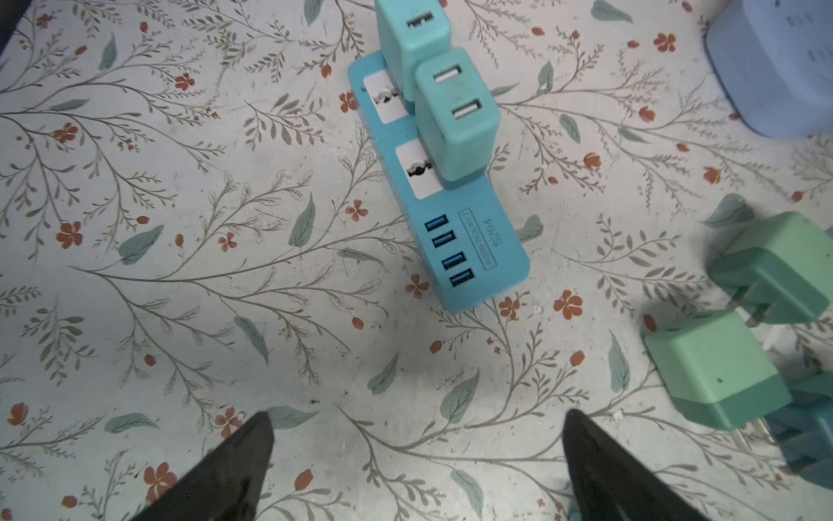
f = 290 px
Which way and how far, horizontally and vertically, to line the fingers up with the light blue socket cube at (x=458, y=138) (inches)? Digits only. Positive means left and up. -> (-0.7, 3.0)
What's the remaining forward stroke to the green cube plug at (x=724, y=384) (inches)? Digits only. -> 1.6
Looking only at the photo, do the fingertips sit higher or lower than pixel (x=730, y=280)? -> Lower
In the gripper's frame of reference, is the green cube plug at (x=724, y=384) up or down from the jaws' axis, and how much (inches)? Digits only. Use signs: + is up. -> -1.1
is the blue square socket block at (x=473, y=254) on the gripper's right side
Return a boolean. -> True
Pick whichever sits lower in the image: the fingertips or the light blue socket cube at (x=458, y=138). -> The fingertips
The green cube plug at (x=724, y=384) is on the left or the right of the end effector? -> right
